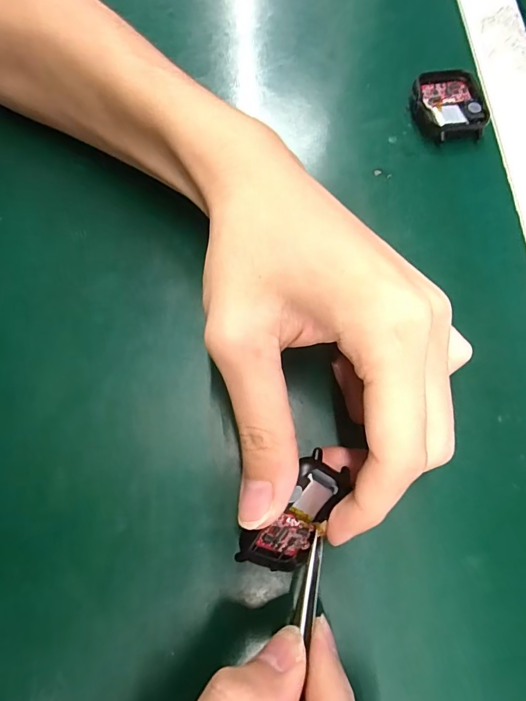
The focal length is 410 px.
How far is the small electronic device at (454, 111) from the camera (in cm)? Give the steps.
Endpoints: (409, 109), (487, 109)
True span ≈ 4.6 cm
Apparent span = 487 - 409 = 78 px
Depth = focal length * true span / apparent span = 410 * 4.6 / 78 = 24.2 cm
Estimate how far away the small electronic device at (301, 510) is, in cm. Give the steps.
Endpoints: (322, 452), (235, 559)
True span ≈ 5.3 cm
Apparent span = sqrt((322 - 235)^2 + (559 - 452)^2) = 138 px
Depth = focal length * true span / apparent span = 410 * 5.3 / 138 = 15.7 cm
